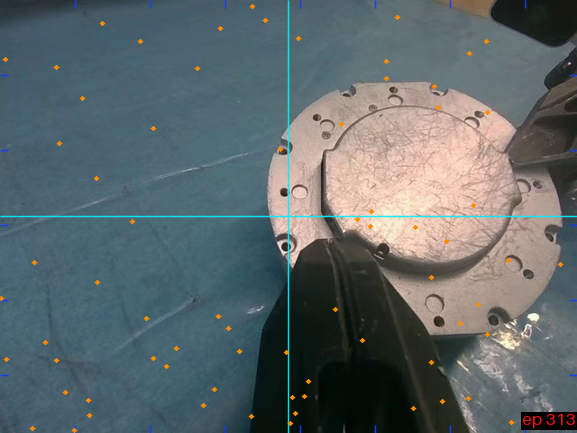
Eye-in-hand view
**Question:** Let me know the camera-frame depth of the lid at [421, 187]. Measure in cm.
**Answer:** 11.5

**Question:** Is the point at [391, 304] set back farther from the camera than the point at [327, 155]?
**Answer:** no

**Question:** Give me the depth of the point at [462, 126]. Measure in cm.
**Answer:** 12.7

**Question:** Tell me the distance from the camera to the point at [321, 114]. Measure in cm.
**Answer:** 13.6

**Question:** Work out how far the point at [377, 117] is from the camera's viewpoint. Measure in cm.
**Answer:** 13.0

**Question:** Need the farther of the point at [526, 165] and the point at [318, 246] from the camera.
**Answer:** point at [526, 165]

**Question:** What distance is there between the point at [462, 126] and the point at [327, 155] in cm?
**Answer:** 5.1

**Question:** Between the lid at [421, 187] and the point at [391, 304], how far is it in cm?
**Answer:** 6.0

